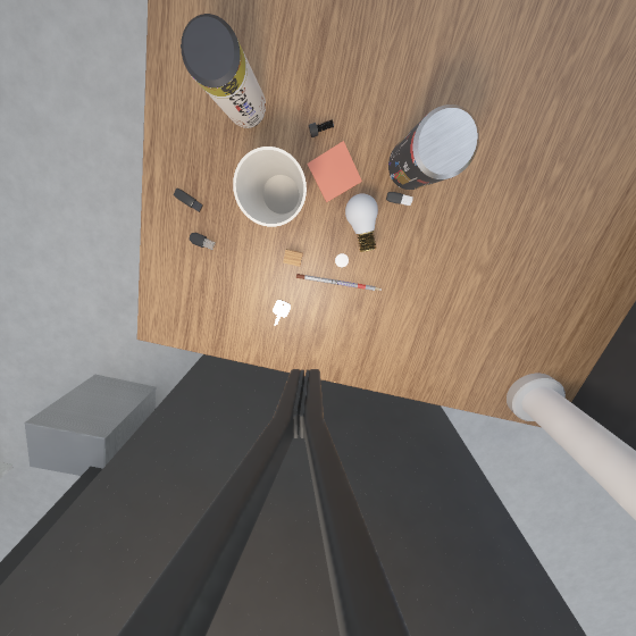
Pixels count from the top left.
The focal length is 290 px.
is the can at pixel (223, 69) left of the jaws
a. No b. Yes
b
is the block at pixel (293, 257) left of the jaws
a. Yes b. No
a
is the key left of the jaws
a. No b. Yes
b
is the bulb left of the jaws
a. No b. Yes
a
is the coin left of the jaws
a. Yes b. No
b
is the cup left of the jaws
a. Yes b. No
a
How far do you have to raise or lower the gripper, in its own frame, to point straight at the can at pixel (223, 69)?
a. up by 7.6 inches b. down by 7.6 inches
a
